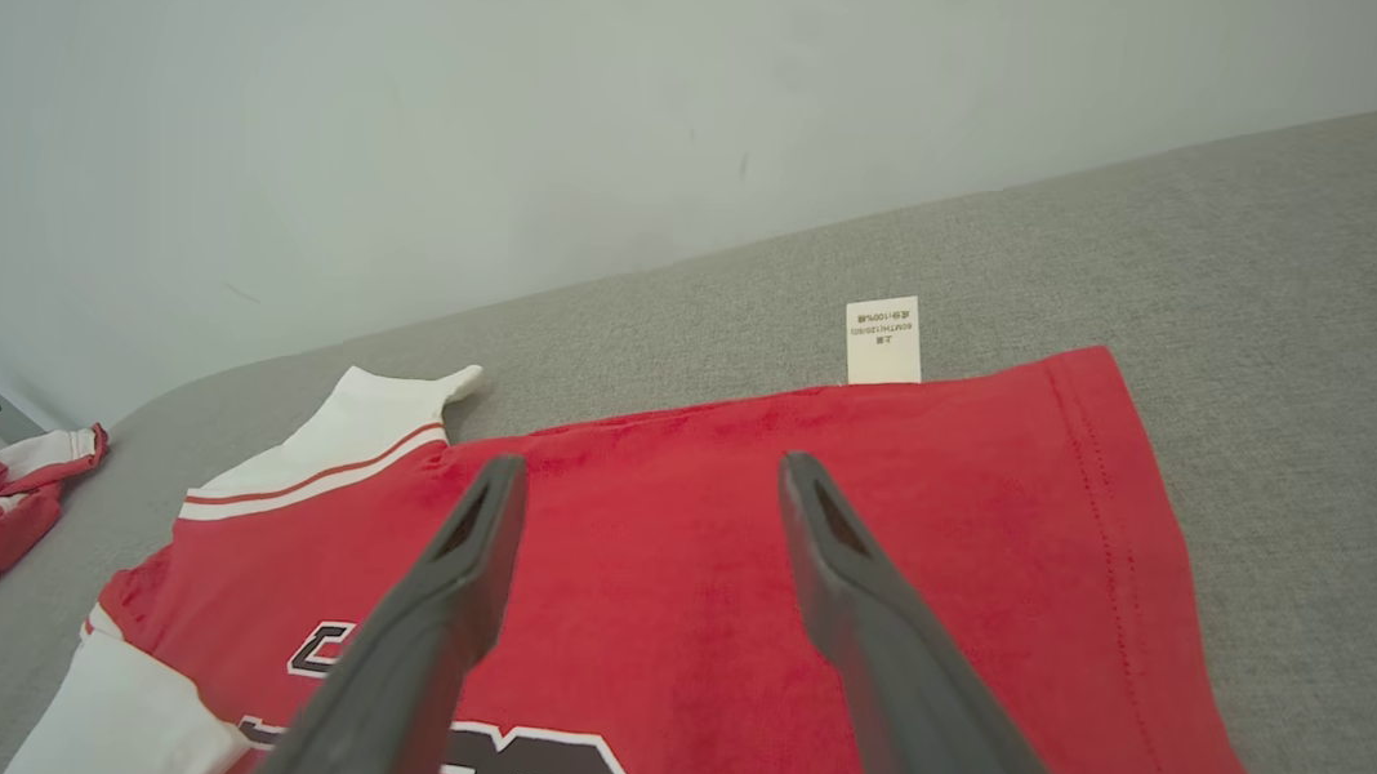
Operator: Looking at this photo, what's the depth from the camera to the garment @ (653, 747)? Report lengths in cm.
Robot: about 16.8 cm
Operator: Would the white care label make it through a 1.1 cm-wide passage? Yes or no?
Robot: no
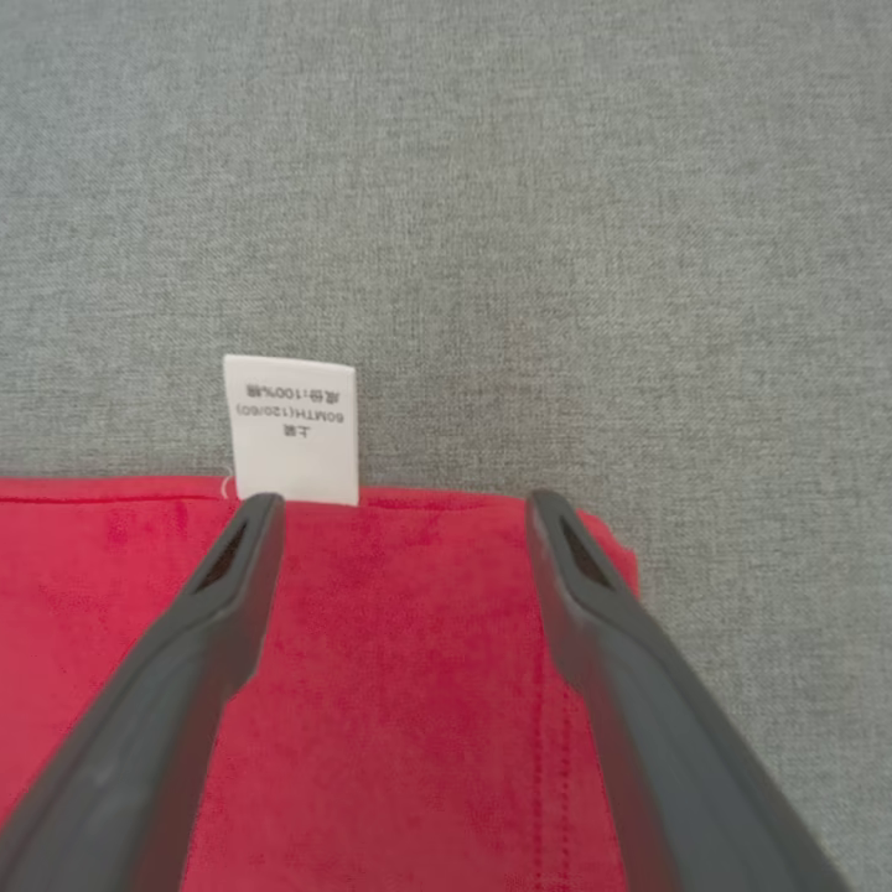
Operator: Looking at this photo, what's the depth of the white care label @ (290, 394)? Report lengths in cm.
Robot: about 11.3 cm
